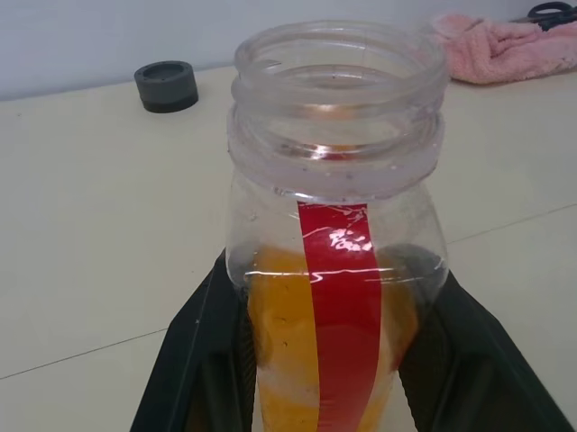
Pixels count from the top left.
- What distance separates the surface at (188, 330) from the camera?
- 6.2 centimetres
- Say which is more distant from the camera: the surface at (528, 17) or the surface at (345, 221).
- the surface at (528, 17)
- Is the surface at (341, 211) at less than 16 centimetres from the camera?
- yep
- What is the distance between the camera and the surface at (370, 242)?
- 6.4 centimetres
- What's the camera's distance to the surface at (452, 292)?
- 6.9 centimetres
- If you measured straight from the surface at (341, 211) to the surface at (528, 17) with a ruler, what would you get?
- 66.4 centimetres
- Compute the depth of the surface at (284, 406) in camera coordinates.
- 7.5 centimetres
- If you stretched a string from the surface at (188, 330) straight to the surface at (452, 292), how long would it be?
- 5.0 centimetres
